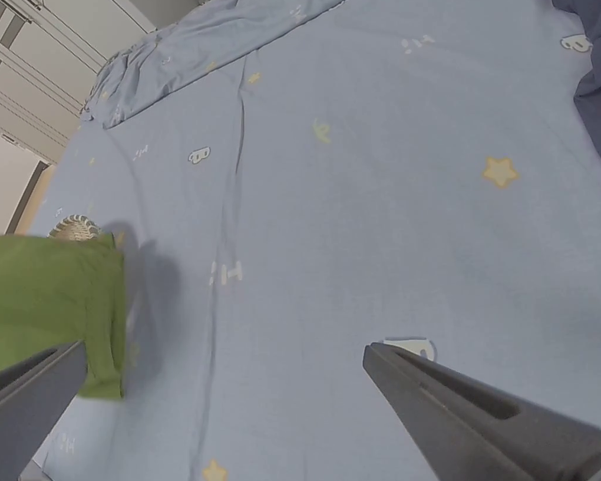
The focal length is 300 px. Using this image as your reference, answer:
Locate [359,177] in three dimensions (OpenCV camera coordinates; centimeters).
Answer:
(7.2, -7.2, 36.3)

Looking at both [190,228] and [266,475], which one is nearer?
[266,475]

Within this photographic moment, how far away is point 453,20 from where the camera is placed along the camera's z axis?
1.260 ft

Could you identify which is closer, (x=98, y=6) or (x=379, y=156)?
(x=379, y=156)

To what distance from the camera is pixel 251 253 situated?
15.19 inches

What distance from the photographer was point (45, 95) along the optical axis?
1.216 meters

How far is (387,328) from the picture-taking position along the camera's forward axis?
0.944 ft

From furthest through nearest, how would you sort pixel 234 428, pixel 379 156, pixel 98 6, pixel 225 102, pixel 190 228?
pixel 98 6 → pixel 225 102 → pixel 190 228 → pixel 379 156 → pixel 234 428

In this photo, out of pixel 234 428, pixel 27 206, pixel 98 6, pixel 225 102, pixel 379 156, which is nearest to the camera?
pixel 234 428

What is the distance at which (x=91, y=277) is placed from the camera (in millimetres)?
341

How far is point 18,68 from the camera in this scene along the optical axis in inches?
39.50

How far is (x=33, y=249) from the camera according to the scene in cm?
30.1

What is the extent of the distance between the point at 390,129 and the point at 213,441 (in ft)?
1.367

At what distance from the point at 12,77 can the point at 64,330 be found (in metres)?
1.797

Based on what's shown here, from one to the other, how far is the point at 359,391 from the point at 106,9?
4.854 ft

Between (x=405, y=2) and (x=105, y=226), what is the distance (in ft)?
2.432

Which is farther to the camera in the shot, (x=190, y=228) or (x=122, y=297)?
(x=190, y=228)

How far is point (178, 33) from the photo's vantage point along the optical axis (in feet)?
2.318

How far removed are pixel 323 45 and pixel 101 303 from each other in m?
0.555

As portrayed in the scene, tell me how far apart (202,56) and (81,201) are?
0.519m

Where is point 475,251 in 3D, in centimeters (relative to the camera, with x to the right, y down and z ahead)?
(16.5, 1.3, 28.0)

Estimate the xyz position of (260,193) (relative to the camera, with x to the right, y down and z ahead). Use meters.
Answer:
(-0.055, -0.064, 0.418)

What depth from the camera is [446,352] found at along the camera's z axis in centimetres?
25.9
